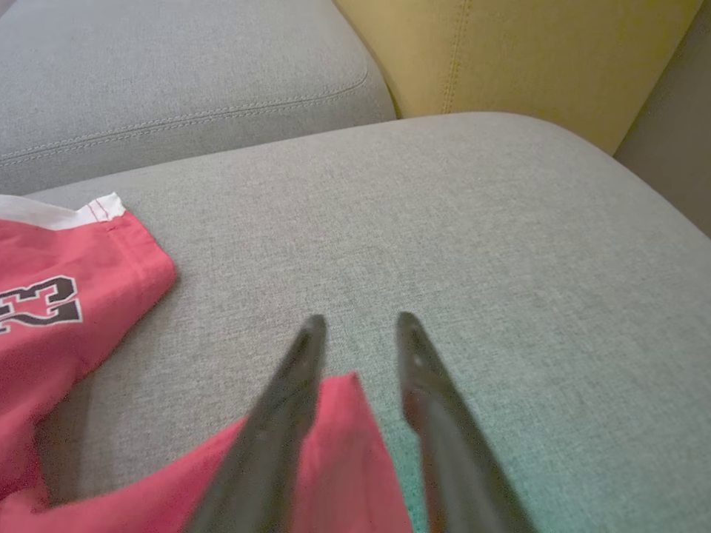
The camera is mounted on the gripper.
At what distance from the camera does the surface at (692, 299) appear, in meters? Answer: It's 0.176 m away.
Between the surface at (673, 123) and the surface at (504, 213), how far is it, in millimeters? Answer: Roughly 441 mm.
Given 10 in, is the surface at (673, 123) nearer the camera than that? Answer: nope
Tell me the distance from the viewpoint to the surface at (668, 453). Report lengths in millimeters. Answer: It's about 129 mm away.
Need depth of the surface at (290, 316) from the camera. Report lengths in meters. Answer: Depth: 0.168 m.
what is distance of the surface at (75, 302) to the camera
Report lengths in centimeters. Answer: It's about 14.5 cm away.
